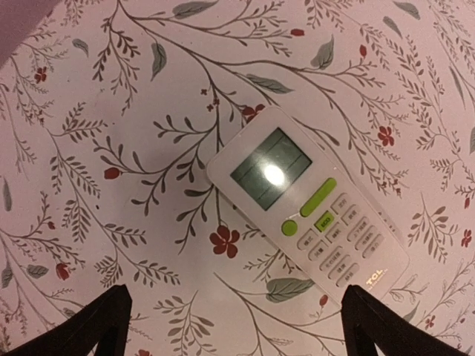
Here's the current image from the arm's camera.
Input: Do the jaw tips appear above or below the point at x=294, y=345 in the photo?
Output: above
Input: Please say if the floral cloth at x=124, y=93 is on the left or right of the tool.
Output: left
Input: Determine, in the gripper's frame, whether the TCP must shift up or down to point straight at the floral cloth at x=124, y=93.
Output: up
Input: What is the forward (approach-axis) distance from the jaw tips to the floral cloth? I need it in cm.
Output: 9.0 cm
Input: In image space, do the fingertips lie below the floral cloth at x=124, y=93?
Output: yes
